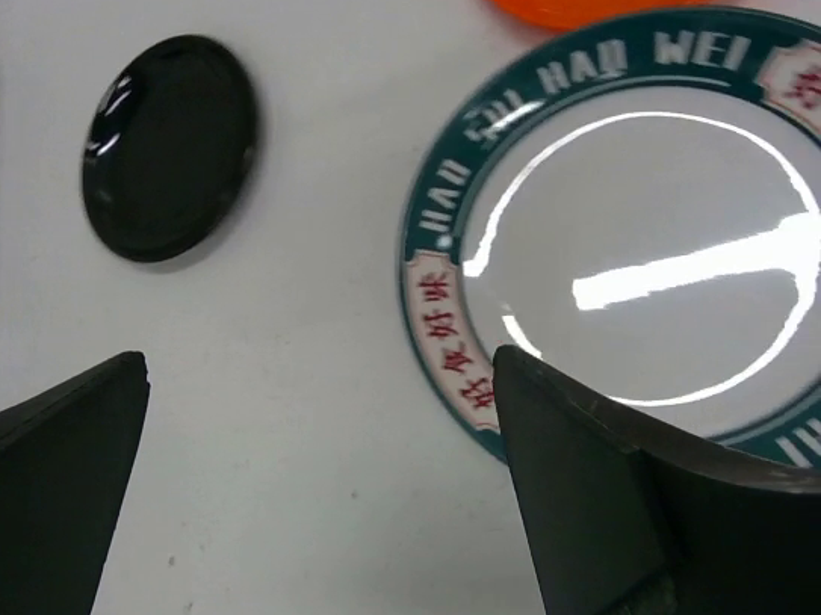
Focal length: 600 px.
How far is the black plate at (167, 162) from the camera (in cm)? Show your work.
True size ≈ 14.6 cm
Edge pixels: (125, 255), (214, 41)
Size in pixels = √((214 − 125)² + (255 − 41)²) = 232 px
Depth = focal length × true size ÷ size in pixels = 600 × 14.6 ÷ 232 = 37.8 cm
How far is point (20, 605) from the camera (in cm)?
8.9
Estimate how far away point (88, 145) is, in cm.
41.3
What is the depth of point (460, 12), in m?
0.309
